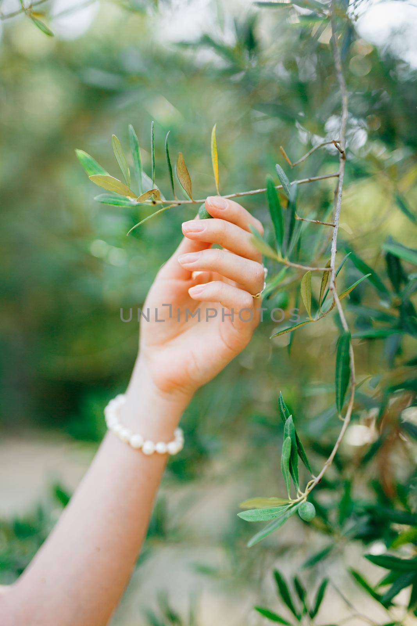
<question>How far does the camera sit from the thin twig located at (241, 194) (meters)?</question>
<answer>0.372 m</answer>
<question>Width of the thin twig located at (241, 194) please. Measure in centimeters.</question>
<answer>0.3 cm</answer>
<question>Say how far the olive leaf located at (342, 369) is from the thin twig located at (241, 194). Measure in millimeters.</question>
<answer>137 mm</answer>
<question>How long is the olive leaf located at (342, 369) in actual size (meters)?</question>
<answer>0.055 m</answer>
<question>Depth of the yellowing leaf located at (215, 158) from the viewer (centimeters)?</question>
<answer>39.3 cm</answer>
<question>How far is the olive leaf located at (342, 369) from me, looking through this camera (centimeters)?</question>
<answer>35.0 cm</answer>
